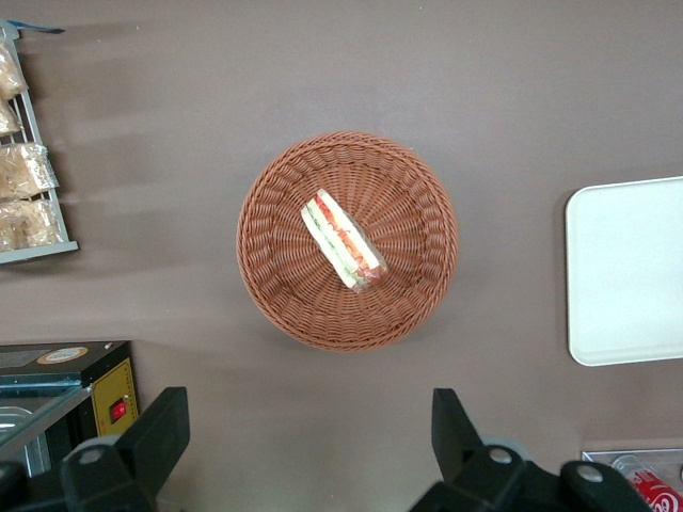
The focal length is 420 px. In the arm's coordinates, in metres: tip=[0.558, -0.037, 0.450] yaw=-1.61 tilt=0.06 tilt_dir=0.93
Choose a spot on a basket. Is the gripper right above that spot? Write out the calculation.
Basket: pixel (385, 187)
Going straight down, the gripper lands at: (345, 268)
Error right in the image ≈ 0.053 m
Error up in the image ≈ 0.097 m
Image right, in the arm's axes = (cos(yaw), sin(yaw)) = (cos(-1.61), sin(-1.61)) = (-0.039, -0.999)
Image up, in the arm's axes = (-sin(yaw), cos(yaw)) = (0.999, -0.039)
Move = error right × image right + error up × image up = 0.053 × (-0.039, -0.999) + 0.097 × (0.999, -0.039) = (0.095, -0.057) m
Target = tip + move = (0.558, -0.037) + (0.095, -0.057) = (0.653, -0.094) m
Length of the move = √(0.095² + (-0.057)²) = 0.111 m
Lined up (within 0.02 m)? 0.111 ≥ 0.02, so no
